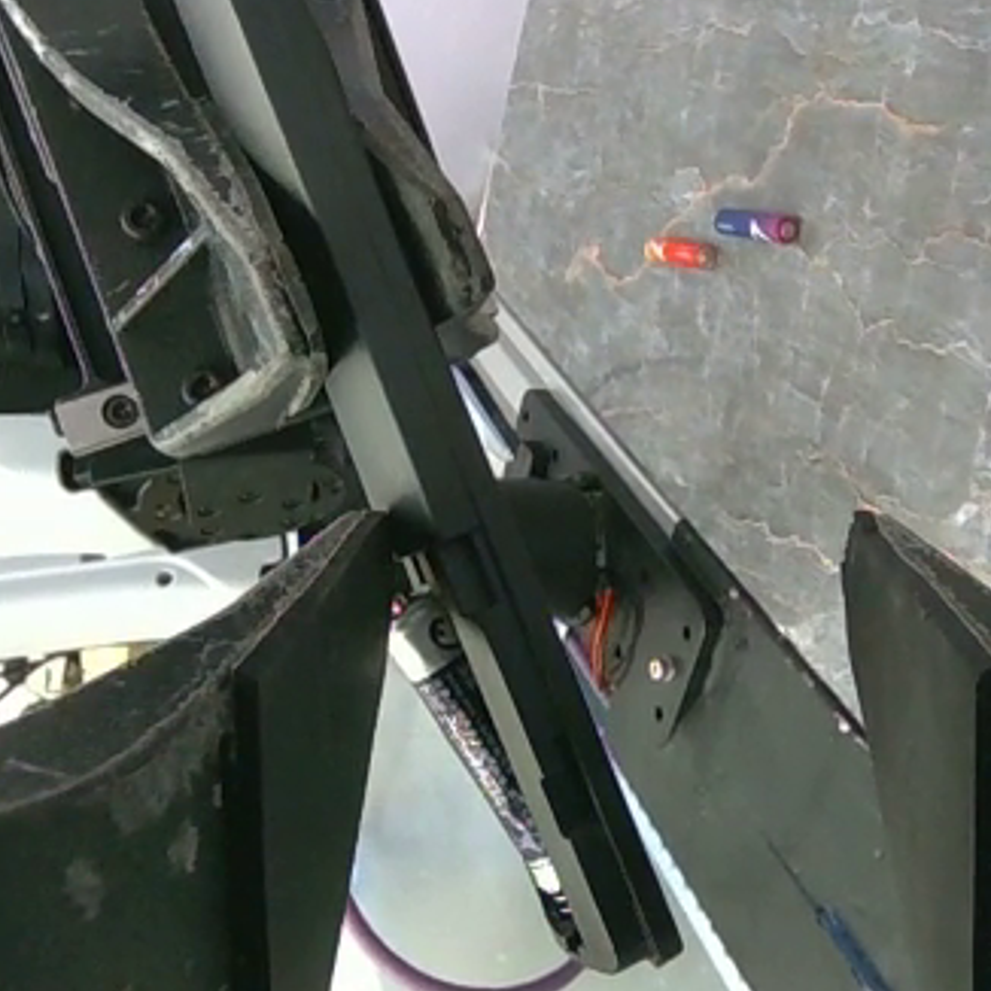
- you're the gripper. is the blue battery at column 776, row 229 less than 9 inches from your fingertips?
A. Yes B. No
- B.
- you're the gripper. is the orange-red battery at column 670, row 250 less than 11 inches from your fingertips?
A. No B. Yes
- A.
